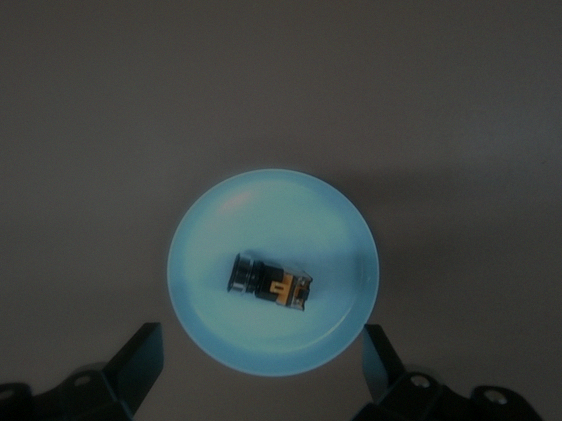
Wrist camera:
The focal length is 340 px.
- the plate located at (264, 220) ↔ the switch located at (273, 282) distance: 5.8 centimeters
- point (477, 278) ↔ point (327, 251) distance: 14.5 centimeters
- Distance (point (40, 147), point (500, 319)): 45.8 centimeters
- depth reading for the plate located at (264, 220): 30.5 centimeters
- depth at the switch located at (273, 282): 27.9 centimeters
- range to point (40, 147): 30.8 centimeters
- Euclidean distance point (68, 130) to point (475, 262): 39.4 centimeters
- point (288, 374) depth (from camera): 30.7 centimeters
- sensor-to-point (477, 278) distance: 31.8 centimeters
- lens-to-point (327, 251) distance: 30.9 centimeters
